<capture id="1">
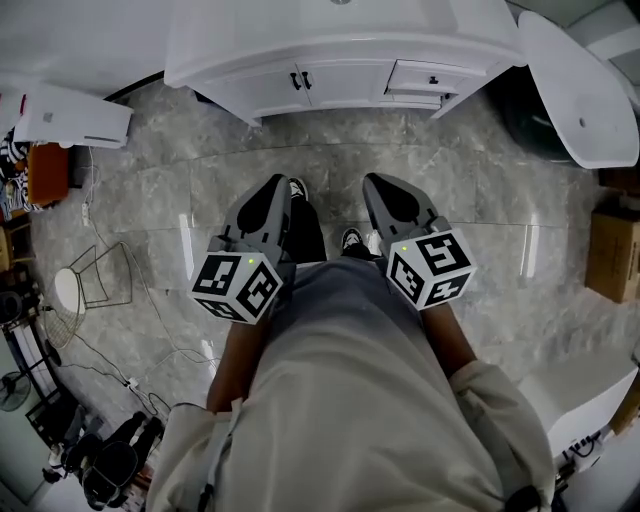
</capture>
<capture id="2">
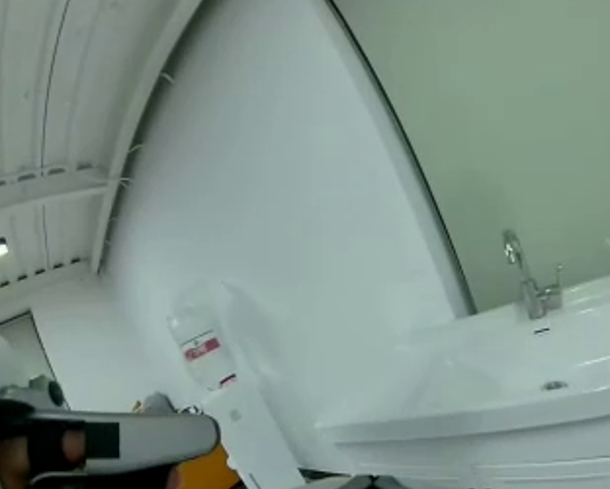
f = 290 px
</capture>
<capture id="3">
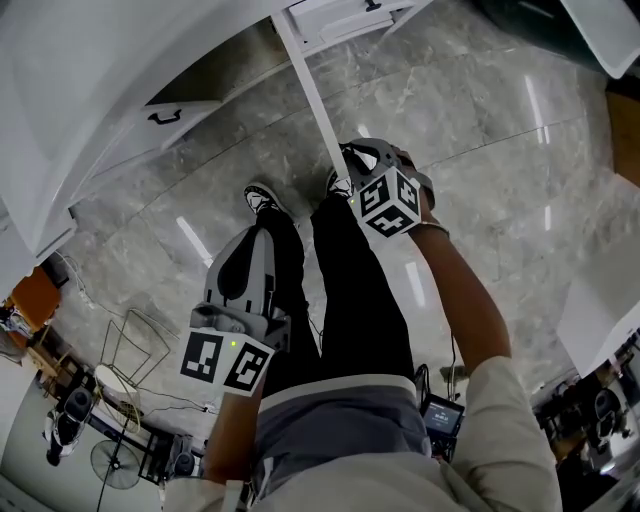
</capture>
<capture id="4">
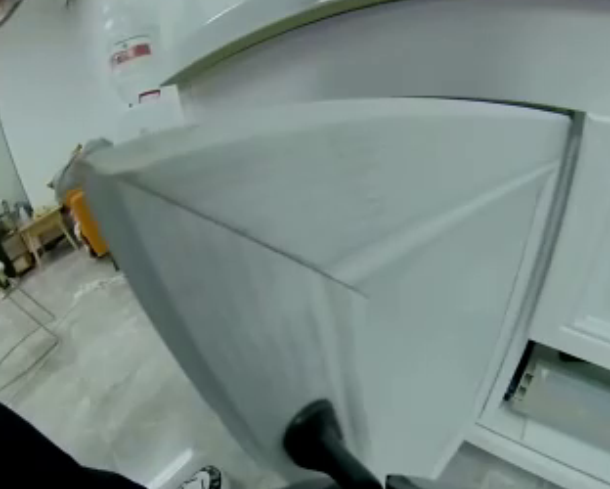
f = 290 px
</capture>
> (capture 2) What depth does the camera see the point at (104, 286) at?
143.9 inches
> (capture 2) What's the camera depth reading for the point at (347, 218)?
43.0 inches
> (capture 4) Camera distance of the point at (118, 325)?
50.8 inches
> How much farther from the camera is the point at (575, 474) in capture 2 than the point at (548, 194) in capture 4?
2.0 inches
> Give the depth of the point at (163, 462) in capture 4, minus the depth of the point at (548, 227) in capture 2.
-4.6 inches
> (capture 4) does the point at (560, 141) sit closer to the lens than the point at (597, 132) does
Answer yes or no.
no
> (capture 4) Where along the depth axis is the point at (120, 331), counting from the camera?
49.1 inches
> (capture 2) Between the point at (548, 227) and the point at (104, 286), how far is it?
175.7 inches
